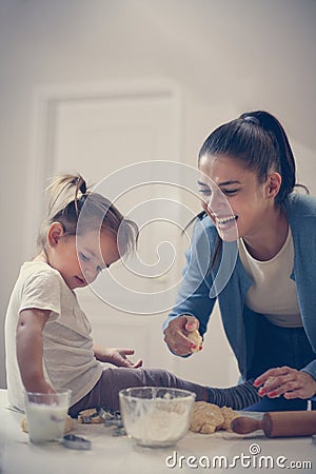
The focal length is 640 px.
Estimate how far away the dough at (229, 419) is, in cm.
100.9
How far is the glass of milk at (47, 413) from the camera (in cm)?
90.6
